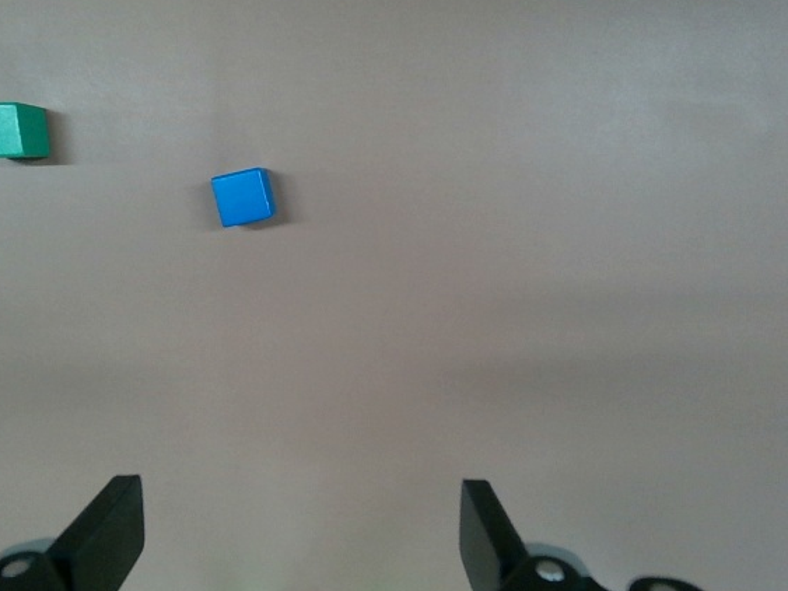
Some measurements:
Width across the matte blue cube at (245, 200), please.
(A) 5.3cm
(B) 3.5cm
A
